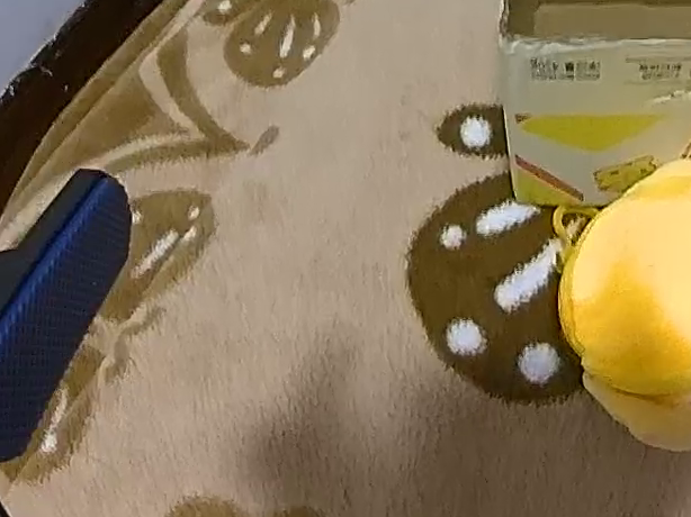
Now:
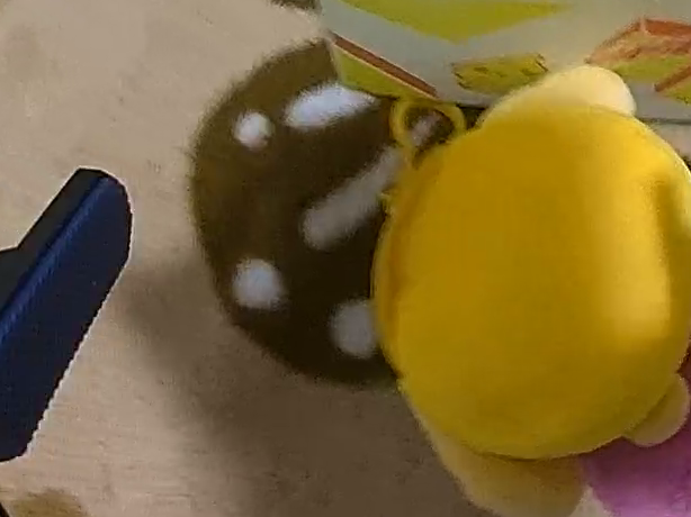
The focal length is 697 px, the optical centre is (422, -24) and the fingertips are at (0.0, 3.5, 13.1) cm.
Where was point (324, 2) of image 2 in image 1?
[511, 137]
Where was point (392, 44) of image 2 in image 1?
[557, 159]
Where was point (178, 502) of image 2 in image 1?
[404, 506]
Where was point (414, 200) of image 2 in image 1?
[577, 254]
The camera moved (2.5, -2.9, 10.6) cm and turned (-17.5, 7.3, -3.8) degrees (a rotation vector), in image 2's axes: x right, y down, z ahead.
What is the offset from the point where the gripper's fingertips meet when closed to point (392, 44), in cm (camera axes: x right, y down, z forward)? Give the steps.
In image 1: (557, 159)
Lens distortion: too large to triangulate
Depth ≈ 19.2 cm
Right of the camera = (x - centre x) × depth / focal length = (392 - 422) × 19.2 / 697 = -0.8 cm
Down from the camera = (y - centre y) × depth / focal length = (44 - (-24)) × 19.2 / 697 = 1.9 cm
From the fingertips = (right, down, depth) - fingertips = (-0.8, 1.9, 19.2) - (0.0, 3.5, 13.1) = (-0.8, -1.6, 6.1) cm
Between the fingers? no
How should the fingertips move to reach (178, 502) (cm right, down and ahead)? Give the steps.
In image 1: (404, 506)
Lens distortion: too large to triangulate
Depth ≈ 15.5 cm
Right of the camera ≈ -7.3 cm
Down from the camera ≈ 15.9 cm
From the fingertips = (right, down, depth) - fingertips = (-7.3, 15.9, 15.5) - (0.0, 3.5, 13.1) = (-7.3, 12.4, 2.4) cm
Between the fingers? no
